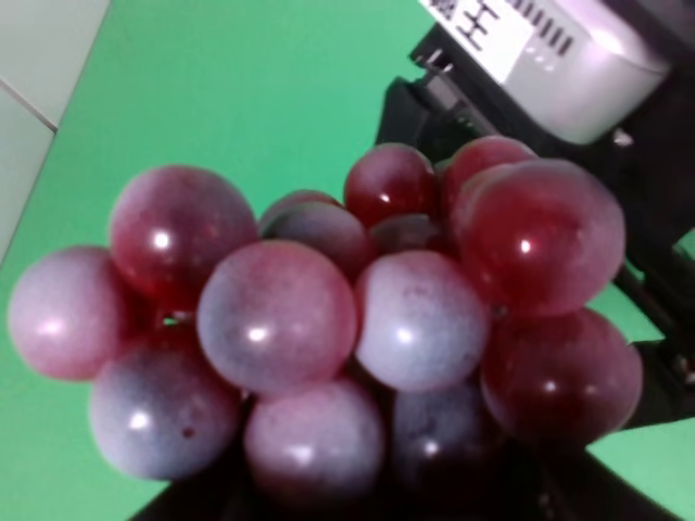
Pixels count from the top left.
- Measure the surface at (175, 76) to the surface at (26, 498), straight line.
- 323 millimetres
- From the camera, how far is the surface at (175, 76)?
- 522 millimetres
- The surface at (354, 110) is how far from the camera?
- 492 millimetres
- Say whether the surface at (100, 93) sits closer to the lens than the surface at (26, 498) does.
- Nope
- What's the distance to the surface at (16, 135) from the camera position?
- 502 millimetres
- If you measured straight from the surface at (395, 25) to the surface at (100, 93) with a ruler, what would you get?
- 238 millimetres
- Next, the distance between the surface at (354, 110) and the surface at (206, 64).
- 126 millimetres
